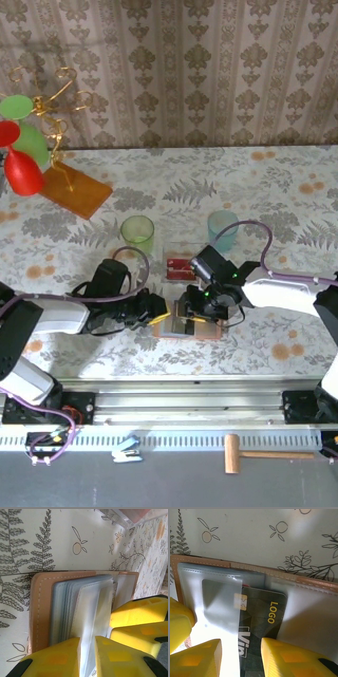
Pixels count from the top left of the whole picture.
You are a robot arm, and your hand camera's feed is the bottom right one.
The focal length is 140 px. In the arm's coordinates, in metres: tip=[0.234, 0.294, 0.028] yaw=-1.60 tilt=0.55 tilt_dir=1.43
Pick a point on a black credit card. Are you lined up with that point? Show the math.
Black credit card: pixel (267, 610)
Where the gripper would land: (249, 635)
Gap right in the image ~ 0.013 m
Gap up in the image ~ 0.025 m
Image right, in the arm's axes = (cos(yaw), sin(yaw)) = (cos(-1.60), sin(-1.60)) = (-0.029, -1.000)
Image up, in the arm's axes = (-sin(yaw), cos(yaw)) = (1.000, -0.029)
Move = gap right * image right + gap up * image up = 0.013 * (-0.029, -1.000) + 0.025 * (1.000, -0.029) = (0.025, -0.014) m
Goal = tip + move = (0.234, 0.294) + (0.025, -0.014) = (0.259, 0.280) m
Length of the move = sqrt(0.025**2 + (-0.014)**2) = 0.029 m
Lined up (within 0.02 m)? 0.029 >= 0.02, so no
